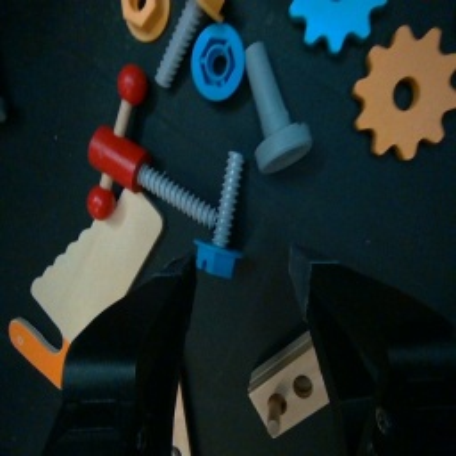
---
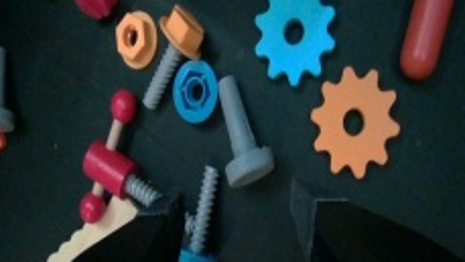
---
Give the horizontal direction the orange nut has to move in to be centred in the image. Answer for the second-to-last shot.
right
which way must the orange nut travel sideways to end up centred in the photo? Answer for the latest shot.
right
